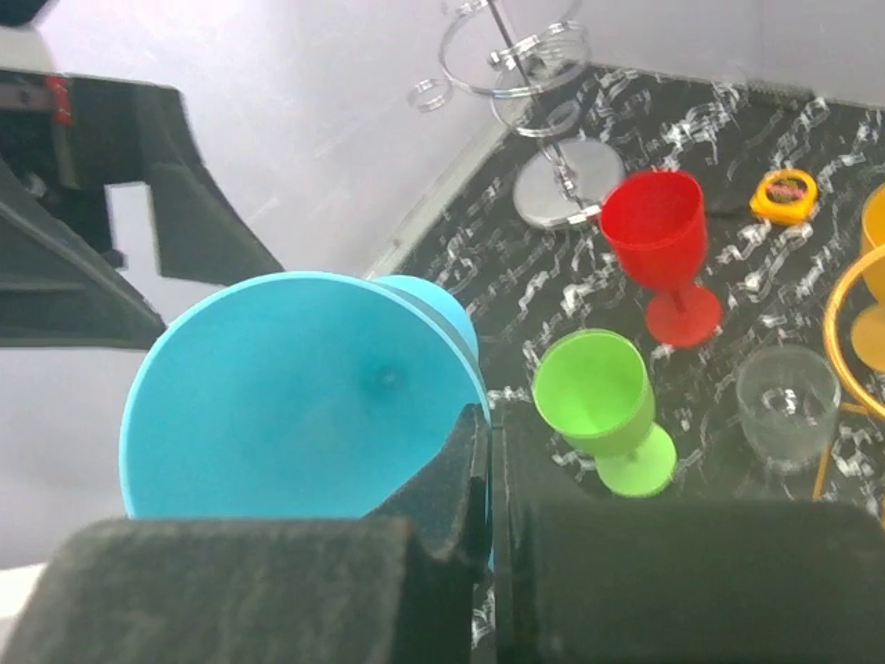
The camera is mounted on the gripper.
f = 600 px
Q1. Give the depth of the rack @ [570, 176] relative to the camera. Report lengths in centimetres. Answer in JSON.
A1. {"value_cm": 73.8}

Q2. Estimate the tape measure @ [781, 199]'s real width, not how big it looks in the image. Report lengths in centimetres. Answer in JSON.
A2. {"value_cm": 5.6}

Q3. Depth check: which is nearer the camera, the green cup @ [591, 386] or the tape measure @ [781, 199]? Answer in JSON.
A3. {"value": "green cup"}

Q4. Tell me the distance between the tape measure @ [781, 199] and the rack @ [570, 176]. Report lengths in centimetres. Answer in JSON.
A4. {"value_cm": 24.4}

